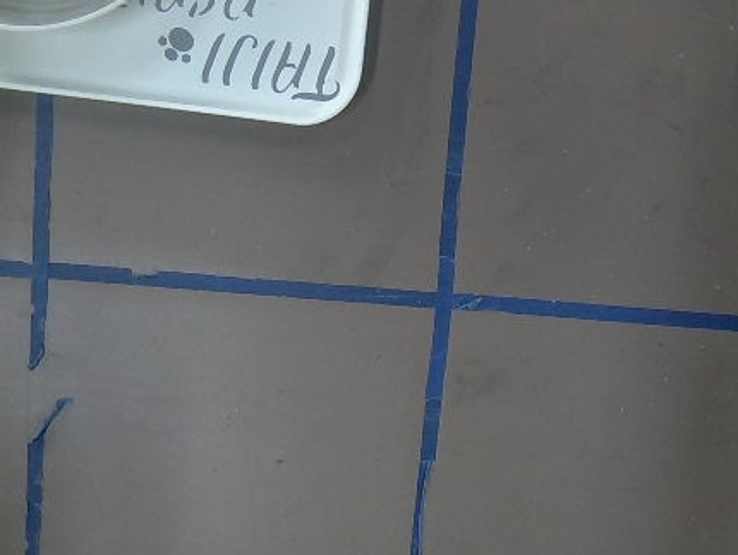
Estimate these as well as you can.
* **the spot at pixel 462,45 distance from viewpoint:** 471 millimeters
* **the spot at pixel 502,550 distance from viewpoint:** 498 millimeters
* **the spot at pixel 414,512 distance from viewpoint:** 496 millimeters
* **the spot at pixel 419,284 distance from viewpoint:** 484 millimeters
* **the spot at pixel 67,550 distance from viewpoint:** 496 millimeters
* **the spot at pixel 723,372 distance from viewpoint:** 486 millimeters
